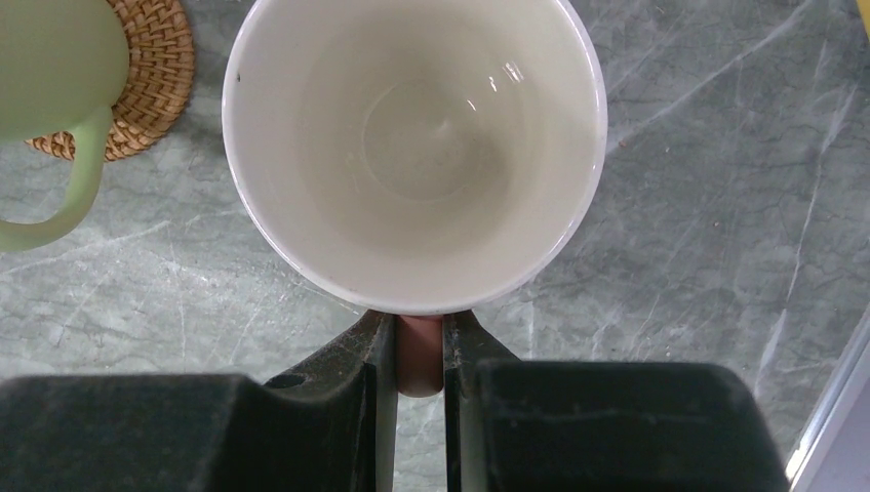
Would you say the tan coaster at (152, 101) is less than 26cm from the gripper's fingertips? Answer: Yes
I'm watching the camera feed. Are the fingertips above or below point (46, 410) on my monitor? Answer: In the photo, the fingertips are above point (46, 410).
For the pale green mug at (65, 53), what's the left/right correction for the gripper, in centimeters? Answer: Relative to the jaws, the side-to-side position of the pale green mug at (65, 53) is 11.7cm to the left.
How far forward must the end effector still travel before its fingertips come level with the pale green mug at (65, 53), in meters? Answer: The forward offset of the pale green mug at (65, 53) from the gripper's fingertips along the tool axis is 0.057m.
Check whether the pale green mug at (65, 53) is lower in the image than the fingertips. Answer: No.
